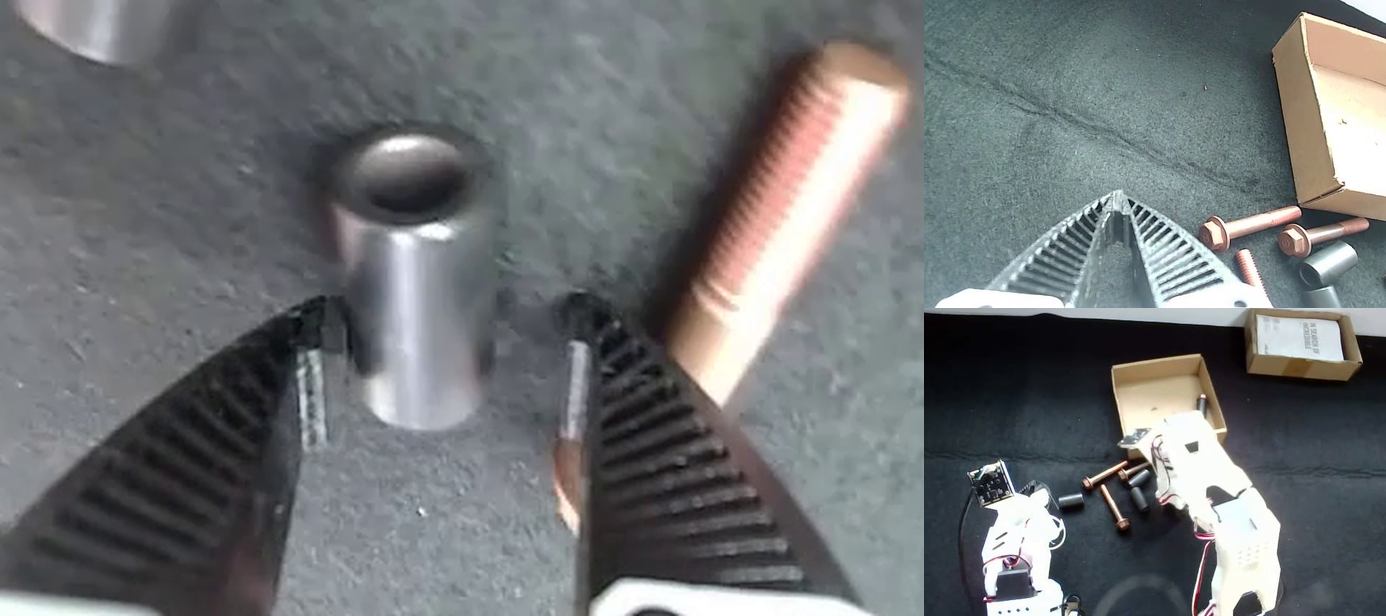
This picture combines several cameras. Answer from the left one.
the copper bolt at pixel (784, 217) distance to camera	108 millimeters
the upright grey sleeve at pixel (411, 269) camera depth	114 millimeters
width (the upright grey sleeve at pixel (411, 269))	20 millimeters
